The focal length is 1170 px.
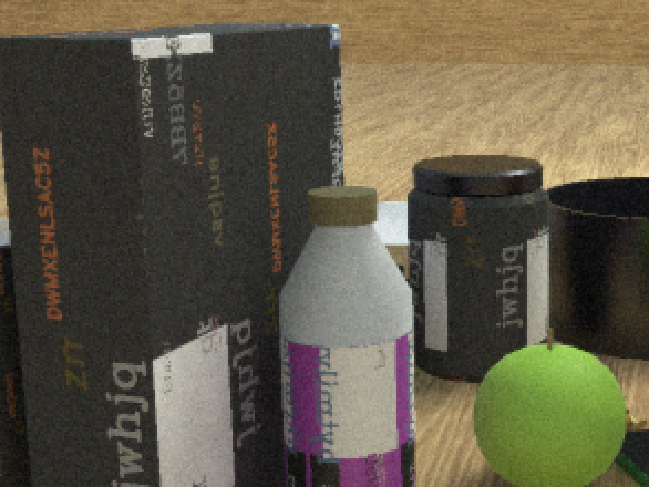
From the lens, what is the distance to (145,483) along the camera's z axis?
19.02 inches

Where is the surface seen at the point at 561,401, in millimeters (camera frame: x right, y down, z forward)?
(109, 73, 531)

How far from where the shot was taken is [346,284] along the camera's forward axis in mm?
505

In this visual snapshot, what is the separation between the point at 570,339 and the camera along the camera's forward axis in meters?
0.784

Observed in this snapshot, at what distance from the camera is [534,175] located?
0.708 m

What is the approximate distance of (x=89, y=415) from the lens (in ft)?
1.603

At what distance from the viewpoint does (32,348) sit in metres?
0.495

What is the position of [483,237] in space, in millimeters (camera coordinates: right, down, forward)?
(95, -3, 697)

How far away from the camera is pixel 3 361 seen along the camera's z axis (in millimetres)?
557

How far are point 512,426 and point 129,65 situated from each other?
0.773 ft

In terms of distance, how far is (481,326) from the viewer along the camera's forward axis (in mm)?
710
